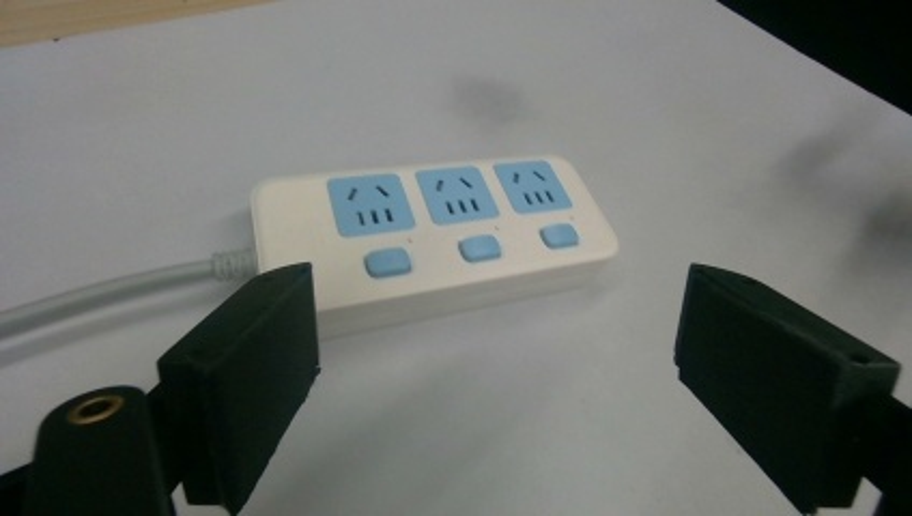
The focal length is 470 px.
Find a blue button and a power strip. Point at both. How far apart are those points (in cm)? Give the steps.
Blue button: at (388, 263), depth ≈ 19.7 cm
Power strip: at (429, 241), depth ≈ 20.9 cm
Offset in the image plane ≈ 1.9 cm
Depth offset = 20.9 − 19.7 = 1.2 cm
Total distance = √(offset in the image plane² + depth offset²) = √(1.9² + 1.2²) = 2.2 cm
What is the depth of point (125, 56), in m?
0.277
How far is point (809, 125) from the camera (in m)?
0.402
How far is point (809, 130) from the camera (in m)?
0.399
